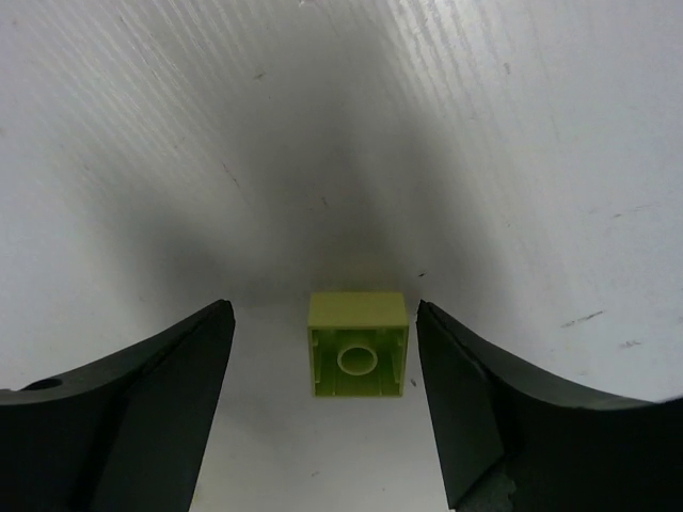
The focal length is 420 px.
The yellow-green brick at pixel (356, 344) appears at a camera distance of 0.132 metres.
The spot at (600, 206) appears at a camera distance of 0.134 metres.
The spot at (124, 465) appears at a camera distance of 0.075 metres.
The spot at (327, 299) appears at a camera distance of 0.142 metres.
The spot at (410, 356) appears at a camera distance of 0.165 metres.
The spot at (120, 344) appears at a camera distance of 0.163 metres.
